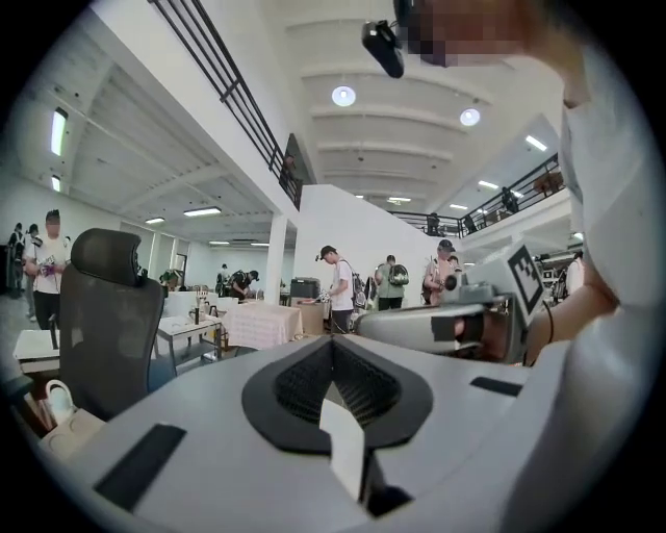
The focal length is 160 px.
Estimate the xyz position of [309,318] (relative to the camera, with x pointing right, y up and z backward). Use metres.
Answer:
(-0.400, -1.040, -2.717)

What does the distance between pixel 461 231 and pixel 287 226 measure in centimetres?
646.3

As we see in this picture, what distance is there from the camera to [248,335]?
133.6cm

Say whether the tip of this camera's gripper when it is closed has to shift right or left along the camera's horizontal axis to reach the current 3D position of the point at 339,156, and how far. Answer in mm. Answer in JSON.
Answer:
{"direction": "right", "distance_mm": 306}

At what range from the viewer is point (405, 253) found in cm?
359.5

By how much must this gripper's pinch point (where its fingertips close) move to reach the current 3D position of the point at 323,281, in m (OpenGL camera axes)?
(-0.208, -0.434, -3.494)

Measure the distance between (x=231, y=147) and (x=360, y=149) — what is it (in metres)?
5.04

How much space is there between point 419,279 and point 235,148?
13.869ft

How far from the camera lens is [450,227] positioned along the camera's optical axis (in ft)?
17.26

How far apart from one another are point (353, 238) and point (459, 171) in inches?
222.37

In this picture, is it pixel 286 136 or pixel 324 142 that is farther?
pixel 324 142

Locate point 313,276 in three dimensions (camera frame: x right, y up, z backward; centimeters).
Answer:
(-42.3, -37.1, -364.6)

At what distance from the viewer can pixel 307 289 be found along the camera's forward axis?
9.575 ft

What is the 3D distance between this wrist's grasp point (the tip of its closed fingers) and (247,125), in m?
3.08

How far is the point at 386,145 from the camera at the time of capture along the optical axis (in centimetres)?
480.7

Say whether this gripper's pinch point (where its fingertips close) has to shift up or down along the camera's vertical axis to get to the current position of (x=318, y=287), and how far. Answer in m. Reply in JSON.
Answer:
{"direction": "down", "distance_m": 0.510}

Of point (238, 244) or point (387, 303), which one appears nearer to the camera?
point (387, 303)

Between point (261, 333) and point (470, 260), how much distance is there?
28.513ft

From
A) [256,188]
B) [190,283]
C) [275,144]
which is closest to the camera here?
[256,188]

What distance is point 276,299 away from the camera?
276.0 cm

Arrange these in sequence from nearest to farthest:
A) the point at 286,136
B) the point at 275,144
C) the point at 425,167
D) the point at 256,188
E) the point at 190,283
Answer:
the point at 256,188 → the point at 275,144 → the point at 286,136 → the point at 190,283 → the point at 425,167

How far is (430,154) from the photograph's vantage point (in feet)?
15.53

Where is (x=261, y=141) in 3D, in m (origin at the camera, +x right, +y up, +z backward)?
(-1.247, 2.136, -2.255)

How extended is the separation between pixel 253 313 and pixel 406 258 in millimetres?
3411

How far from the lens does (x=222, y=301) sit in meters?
2.35

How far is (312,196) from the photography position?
4.07m

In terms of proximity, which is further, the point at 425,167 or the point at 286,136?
the point at 425,167
